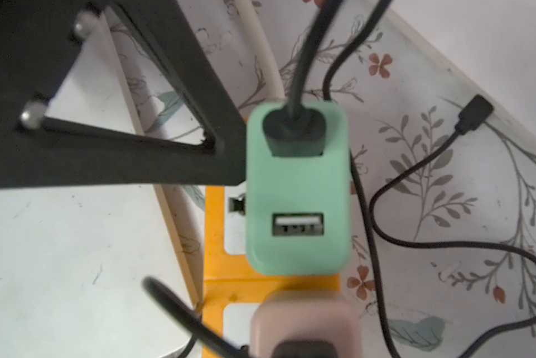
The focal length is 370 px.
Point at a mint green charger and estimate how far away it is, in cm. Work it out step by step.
Position in the image: (297, 208)
Endpoints: (246, 189), (349, 188)
Span in the image = sqrt((349 - 246)^2 + (189 - 188)^2) = 103 px
Real span: about 2.5 cm
Depth = focal length * real span / span in the image = 370 * 2.5 / 103 = 9.0 cm
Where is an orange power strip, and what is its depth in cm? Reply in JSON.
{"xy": [234, 282], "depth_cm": 13.3}
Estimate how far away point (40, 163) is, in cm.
8.3
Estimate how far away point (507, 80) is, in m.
0.160
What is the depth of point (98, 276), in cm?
15.1
